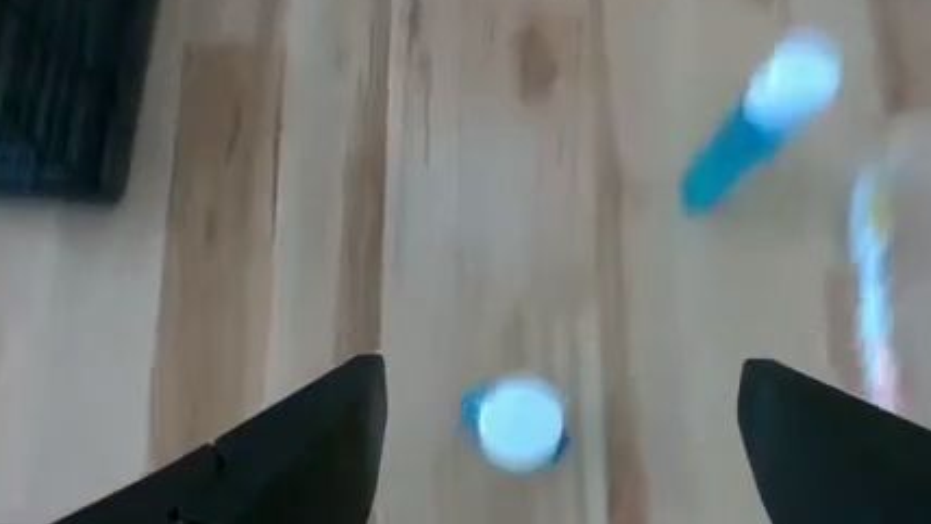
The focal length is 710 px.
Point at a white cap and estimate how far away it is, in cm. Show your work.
Position in the image: (523, 405)
Edge pixels: (520, 377), (520, 472)
Size in pixels = 472 - 377 = 95 px
True size ≈ 2.5 cm
Depth = focal length × true size / size in pixels = 710 × 2.5 / 95 = 18.7 cm
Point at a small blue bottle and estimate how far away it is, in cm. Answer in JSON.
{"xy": [792, 88], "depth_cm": 21.3}
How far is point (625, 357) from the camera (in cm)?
28.0
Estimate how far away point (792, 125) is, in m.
0.23
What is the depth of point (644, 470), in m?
0.27
